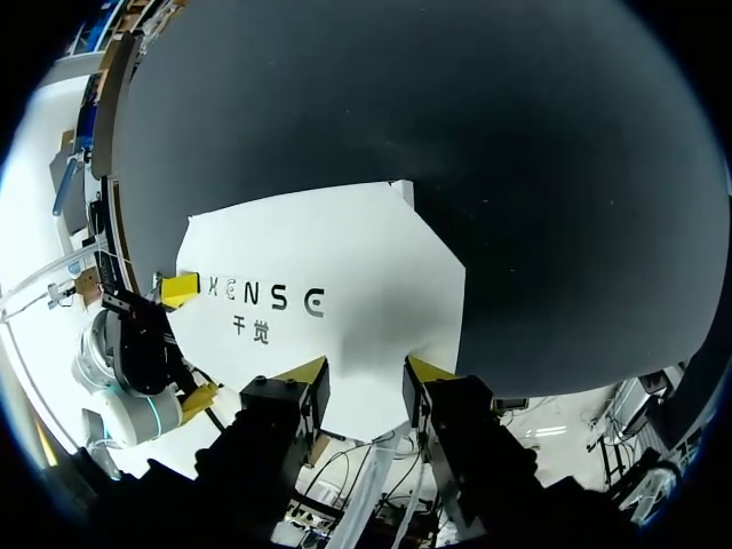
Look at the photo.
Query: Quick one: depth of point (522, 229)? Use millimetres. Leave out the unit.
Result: 128
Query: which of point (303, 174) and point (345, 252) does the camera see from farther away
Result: point (303, 174)
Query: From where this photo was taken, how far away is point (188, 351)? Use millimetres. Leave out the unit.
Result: 186
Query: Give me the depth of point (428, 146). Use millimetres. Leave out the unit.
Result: 132
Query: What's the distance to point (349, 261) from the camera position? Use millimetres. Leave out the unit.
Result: 127
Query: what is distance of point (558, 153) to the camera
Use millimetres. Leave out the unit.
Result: 102
